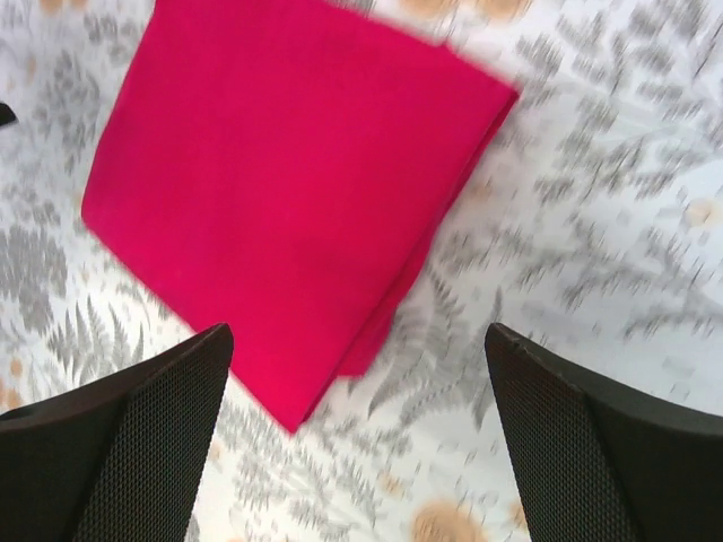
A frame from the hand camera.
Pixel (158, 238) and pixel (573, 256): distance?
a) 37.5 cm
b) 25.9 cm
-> b
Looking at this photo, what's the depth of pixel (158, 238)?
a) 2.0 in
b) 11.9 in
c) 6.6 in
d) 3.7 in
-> b
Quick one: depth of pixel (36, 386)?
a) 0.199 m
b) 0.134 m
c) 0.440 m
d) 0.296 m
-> c
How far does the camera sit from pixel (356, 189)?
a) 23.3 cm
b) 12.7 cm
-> a
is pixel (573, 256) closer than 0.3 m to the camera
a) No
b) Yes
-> b
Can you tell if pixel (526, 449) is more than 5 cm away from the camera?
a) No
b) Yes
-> b
